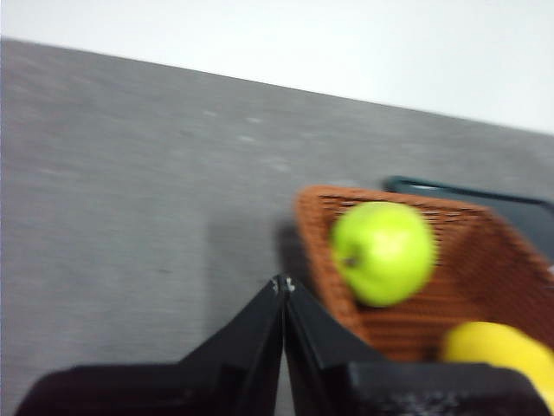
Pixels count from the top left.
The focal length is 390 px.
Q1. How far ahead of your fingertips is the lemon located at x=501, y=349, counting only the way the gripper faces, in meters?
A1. 0.060 m.

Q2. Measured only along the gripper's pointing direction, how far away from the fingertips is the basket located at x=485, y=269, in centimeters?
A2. 17.9 cm.

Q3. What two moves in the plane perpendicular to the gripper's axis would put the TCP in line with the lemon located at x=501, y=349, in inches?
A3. Right by 4.7 in and down by 3.0 in.

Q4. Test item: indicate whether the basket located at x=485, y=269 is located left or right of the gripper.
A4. Right.

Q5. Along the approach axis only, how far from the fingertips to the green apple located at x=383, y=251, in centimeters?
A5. 11.0 cm.

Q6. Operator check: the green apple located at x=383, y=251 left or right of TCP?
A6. Right.

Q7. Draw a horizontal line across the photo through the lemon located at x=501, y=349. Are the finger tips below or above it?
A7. Above.

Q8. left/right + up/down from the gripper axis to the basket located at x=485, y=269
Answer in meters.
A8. Right by 0.170 m and down by 0.093 m.

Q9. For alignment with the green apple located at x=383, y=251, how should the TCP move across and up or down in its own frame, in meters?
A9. Right by 0.063 m and down by 0.042 m.

